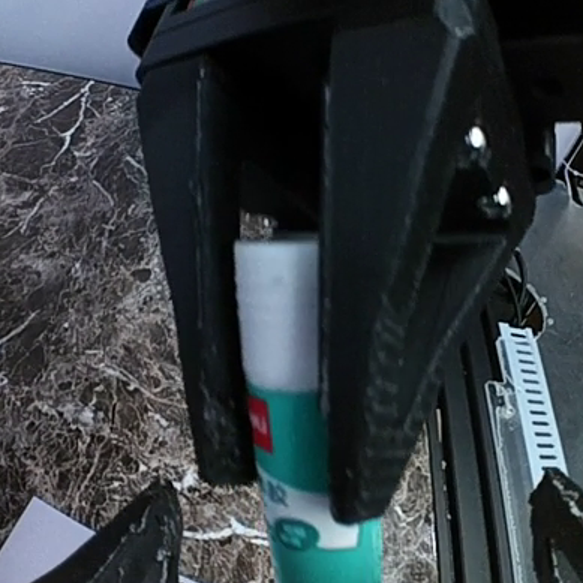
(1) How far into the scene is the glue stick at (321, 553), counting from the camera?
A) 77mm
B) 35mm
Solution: A
